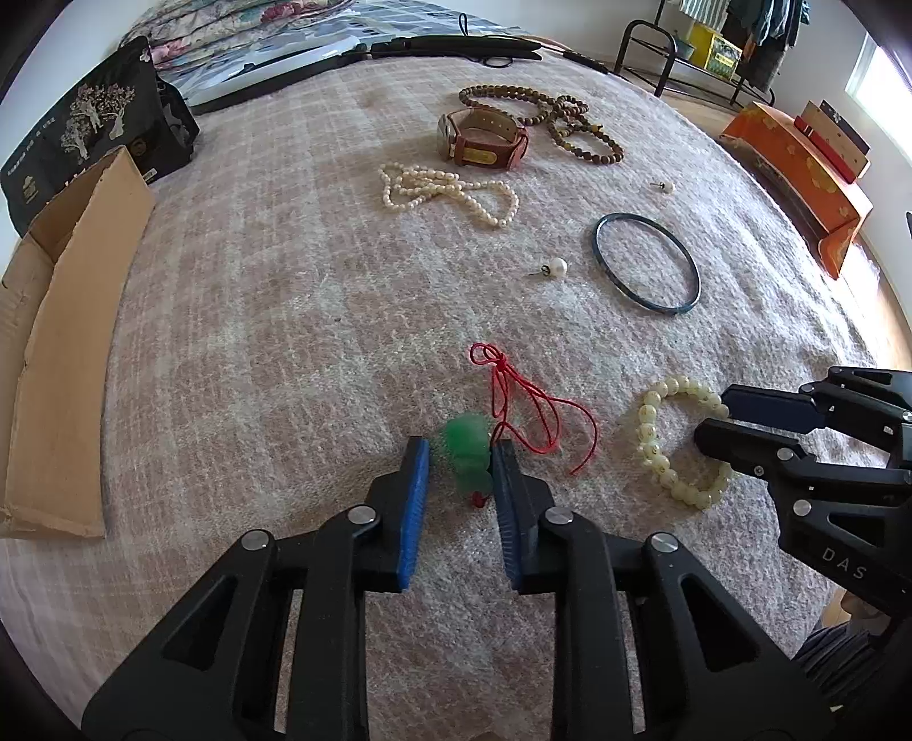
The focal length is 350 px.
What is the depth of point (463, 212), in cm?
17.1
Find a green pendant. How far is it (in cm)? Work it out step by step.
Location: (468, 451)
Endpoints: (466, 413), (469, 493)
Size in the image = √((469 - 466)² + (493 - 413)²) = 80 px
Physical size ≈ 2.8 cm
Distance = focal length · physical size / size in the image = 350 · 2.8 / 80 = 12.2 cm
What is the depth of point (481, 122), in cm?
20.5
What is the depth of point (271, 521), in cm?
10.5
